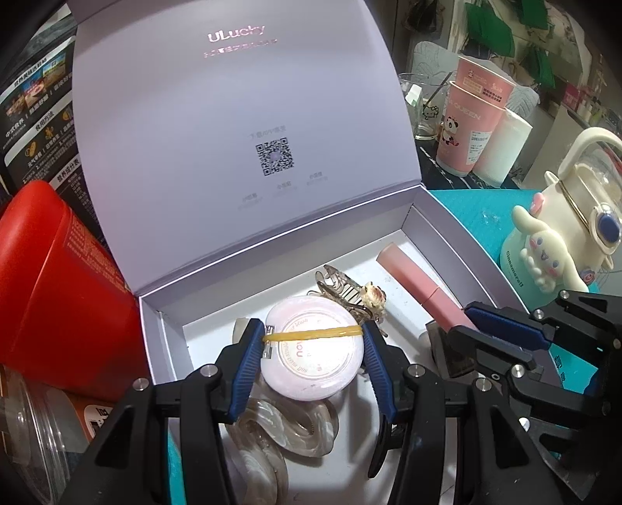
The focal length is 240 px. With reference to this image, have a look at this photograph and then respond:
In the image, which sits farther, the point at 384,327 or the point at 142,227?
the point at 384,327

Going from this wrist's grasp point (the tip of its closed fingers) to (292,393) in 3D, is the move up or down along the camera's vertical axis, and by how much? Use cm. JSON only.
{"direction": "down", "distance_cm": 2.4}

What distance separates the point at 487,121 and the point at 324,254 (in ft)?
0.904

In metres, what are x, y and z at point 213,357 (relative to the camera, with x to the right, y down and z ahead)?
(-0.069, 0.068, 0.151)

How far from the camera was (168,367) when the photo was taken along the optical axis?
4.46 inches

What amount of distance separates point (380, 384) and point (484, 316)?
0.259 feet

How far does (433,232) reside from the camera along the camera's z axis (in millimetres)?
175

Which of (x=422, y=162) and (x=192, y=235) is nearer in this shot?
(x=192, y=235)

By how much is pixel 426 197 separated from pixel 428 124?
0.254 m

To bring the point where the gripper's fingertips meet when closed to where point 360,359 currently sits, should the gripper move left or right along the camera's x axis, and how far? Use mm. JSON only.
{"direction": "right", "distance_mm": 24}

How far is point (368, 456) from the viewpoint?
4.52 inches

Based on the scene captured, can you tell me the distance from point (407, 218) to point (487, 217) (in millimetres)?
136

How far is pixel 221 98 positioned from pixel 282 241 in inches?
3.69

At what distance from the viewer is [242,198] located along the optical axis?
0.408ft

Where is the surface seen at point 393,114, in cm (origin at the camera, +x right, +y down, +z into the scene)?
(6.0, -10.7, 14.0)

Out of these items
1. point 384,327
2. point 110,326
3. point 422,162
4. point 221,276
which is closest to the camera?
point 110,326

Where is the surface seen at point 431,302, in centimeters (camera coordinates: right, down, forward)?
(6.8, 2.2, 12.0)

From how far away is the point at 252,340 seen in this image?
0.314ft

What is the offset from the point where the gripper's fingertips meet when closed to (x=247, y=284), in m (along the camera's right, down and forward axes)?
(-0.043, -0.019, 0.031)

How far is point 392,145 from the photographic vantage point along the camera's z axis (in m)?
0.148

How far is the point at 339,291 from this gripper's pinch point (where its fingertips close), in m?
0.031

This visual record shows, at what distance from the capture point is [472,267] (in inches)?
5.88

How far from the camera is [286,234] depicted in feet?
0.465

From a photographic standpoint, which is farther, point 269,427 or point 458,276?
point 458,276

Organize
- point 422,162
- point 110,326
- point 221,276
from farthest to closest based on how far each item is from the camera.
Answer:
1. point 422,162
2. point 221,276
3. point 110,326

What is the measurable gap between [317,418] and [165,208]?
0.134m

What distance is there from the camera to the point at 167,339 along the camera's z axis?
12.8 cm
